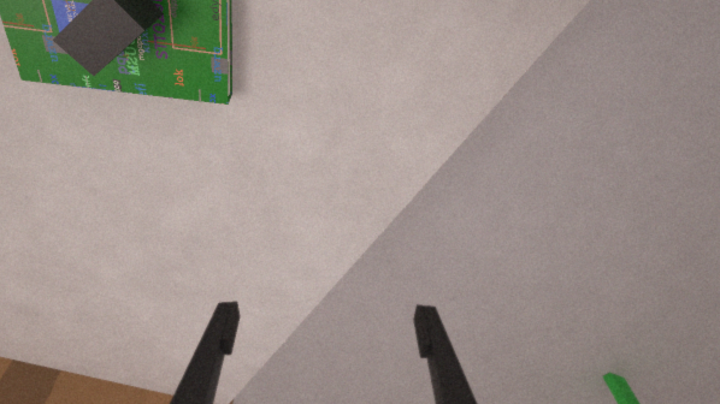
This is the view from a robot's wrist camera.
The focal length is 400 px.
**Question:** What is the forward (approach-axis) distance from the jaw tips to the block at [107, 25]?
[A] 31.0 cm [B] 12.0 cm [C] 19.3 cm [D] 49.9 cm
**Answer:** C

**Question:** Left or right of the claw is the block at [107, 25]?
[A] left [B] right
**Answer:** A

**Question:** What's the depth to the spot at [69, 180]?
[A] 42.8 cm [B] 88.7 cm [C] 20.6 cm
**Answer:** A

**Question:** Left of the end effector or right of it, where's the spot at [69, 180]?
[A] left [B] right
**Answer:** A

